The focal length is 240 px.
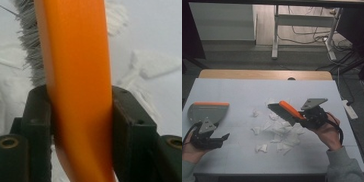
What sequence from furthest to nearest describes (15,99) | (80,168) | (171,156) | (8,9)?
(8,9), (15,99), (80,168), (171,156)

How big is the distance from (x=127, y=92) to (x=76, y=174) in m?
0.039

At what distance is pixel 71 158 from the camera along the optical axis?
0.089m

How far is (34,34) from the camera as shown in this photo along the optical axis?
4.50 inches

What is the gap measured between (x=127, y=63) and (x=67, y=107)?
194 mm

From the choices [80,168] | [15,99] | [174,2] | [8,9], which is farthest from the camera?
[174,2]

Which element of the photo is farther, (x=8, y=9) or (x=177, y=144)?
(x=8, y=9)

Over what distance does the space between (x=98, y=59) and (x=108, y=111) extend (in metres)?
0.019

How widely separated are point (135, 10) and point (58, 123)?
0.843 feet

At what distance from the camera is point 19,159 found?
61 millimetres

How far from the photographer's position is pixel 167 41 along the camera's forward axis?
0.972 feet

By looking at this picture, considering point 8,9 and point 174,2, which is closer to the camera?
point 8,9

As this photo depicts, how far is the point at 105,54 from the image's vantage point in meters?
0.085

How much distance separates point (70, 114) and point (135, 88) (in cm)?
17.9

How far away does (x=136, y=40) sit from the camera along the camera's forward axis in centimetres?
28.7

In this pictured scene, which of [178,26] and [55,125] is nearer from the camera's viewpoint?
[55,125]

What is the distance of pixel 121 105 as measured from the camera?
0.088 metres

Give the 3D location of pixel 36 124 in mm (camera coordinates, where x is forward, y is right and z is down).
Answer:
(73, -17, 10)

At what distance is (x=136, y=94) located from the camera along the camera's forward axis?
253mm

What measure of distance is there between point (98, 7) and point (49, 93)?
0.117 feet

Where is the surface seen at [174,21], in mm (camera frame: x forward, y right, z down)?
(314, 103, -87)

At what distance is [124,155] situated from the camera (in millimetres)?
80

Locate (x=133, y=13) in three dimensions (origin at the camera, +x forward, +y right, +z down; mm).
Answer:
(306, 51, -96)
